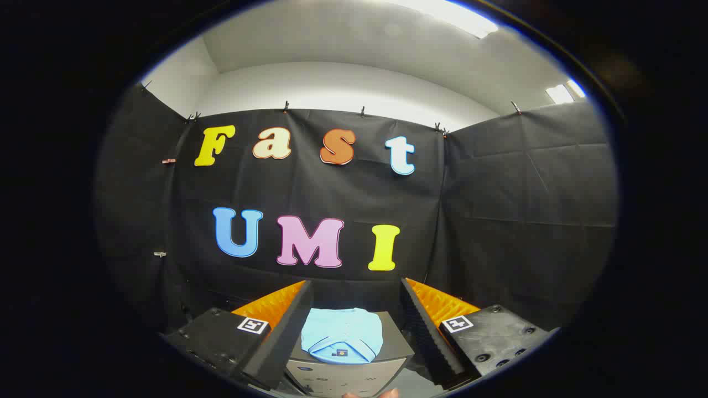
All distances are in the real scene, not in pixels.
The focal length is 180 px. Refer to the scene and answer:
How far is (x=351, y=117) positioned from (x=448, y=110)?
55.23 inches

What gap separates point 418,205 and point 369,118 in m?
0.712

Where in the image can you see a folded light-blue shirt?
(341, 337)

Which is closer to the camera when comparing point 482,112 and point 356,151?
point 356,151

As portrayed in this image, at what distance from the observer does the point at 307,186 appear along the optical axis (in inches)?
35.89

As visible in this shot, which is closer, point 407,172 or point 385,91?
point 407,172

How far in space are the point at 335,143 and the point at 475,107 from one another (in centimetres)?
234.4

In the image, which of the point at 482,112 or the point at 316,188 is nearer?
the point at 316,188

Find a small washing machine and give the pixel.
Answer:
(394, 346)

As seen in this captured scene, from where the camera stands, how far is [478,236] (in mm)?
762

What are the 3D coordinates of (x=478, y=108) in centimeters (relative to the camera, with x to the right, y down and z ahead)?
(176.3, -158.0, 181.4)

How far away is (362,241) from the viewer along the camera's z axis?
932 mm

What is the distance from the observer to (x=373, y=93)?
1.457 m

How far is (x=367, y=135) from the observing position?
102.1 cm

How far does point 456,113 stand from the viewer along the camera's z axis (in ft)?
5.440

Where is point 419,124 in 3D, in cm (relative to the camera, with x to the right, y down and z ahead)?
(43.7, -63.8, 112.4)

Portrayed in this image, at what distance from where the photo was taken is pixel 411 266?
3.159ft

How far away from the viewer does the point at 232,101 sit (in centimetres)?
116.2

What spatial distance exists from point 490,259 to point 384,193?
72.1 cm
